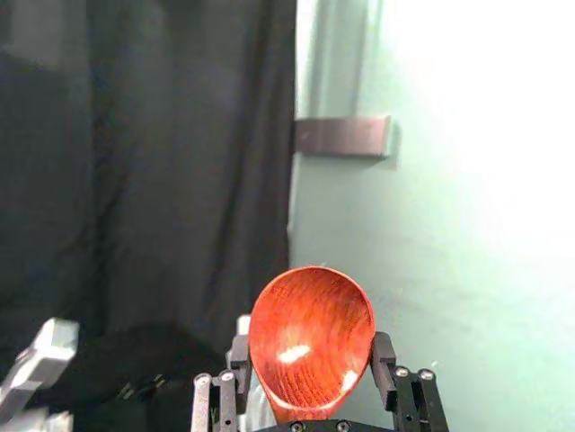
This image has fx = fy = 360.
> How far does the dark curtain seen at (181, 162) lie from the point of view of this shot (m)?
I'd say 0.829 meters.
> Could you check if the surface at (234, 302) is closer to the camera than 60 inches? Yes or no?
yes
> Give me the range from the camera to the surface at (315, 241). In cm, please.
Roughly 95.8 centimeters from the viewpoint.
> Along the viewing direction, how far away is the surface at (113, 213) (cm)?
About 76.2 centimeters.
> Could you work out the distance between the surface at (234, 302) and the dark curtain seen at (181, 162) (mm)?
roughly 413 millimeters
